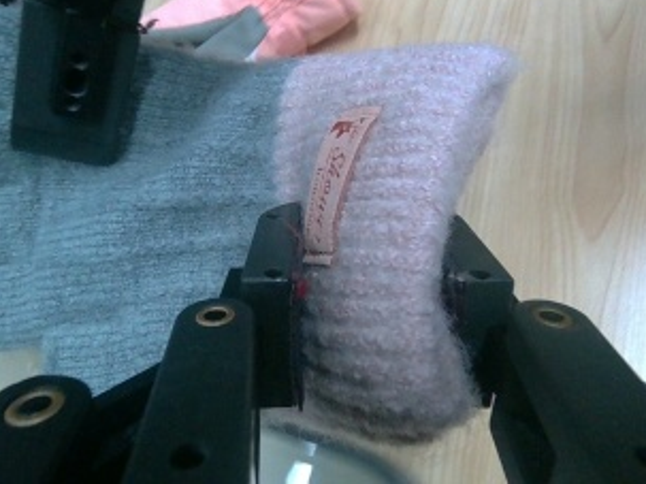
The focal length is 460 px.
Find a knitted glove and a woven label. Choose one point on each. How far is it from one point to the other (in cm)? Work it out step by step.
Knitted glove: at (82, 248), depth ≈ 11.3 cm
Woven label: at (342, 141), depth ≈ 9.8 cm
Difference across the image ≈ 6.7 cm
Depth difference = 11.3 - 9.8 = 1.5 cm
Straight-line distance = sqrt(difference across the image^2 + depth difference^2) = sqrt(6.7^2 + 1.5^2) = 6.9 cm
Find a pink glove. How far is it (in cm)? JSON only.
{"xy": [305, 1], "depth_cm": 31.6}
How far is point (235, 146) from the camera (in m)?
0.12
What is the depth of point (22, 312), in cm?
11.6
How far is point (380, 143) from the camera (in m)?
0.09
